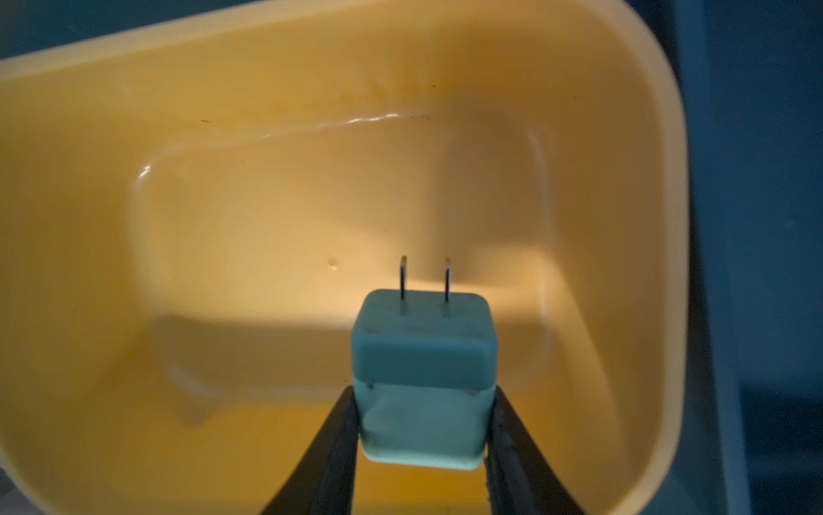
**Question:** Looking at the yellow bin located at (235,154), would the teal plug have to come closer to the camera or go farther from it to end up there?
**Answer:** farther

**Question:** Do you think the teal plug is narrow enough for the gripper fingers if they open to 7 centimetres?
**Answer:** yes

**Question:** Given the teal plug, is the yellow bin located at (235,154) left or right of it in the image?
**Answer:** left

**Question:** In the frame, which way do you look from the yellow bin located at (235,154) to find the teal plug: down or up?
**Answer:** down

